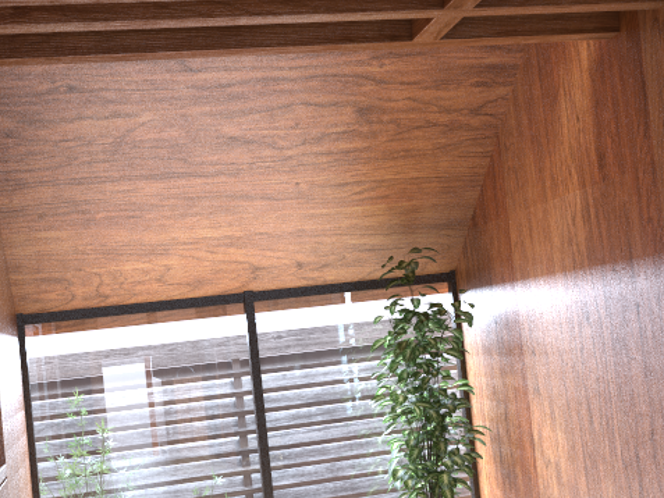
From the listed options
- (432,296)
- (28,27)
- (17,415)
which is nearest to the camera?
(28,27)

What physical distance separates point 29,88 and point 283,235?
1.66 meters

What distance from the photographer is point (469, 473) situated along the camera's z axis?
620cm

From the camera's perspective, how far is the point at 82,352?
21.9 feet

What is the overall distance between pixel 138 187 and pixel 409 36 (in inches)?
77.1

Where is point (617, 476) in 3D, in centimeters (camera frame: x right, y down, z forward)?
(117, 94, 499)

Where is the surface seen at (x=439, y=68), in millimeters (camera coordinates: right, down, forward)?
(490, -823, 5614)

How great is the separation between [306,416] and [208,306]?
810mm

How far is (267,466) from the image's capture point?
675 centimetres

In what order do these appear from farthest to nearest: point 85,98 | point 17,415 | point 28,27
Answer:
1. point 17,415
2. point 85,98
3. point 28,27

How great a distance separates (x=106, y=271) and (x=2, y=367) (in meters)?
1.24

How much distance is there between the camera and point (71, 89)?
17.5 feet

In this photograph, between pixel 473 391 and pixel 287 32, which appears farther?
pixel 473 391

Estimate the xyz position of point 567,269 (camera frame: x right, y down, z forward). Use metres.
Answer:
(1.03, 0.09, 5.33)

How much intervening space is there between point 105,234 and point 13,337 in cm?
66

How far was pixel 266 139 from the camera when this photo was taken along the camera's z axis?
5806 millimetres

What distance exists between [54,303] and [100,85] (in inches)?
65.0

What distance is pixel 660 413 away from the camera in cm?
454

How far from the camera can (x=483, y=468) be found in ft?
22.4

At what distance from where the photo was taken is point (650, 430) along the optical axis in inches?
183

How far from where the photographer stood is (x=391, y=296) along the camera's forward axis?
6522 millimetres

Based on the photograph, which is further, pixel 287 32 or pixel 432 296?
pixel 432 296
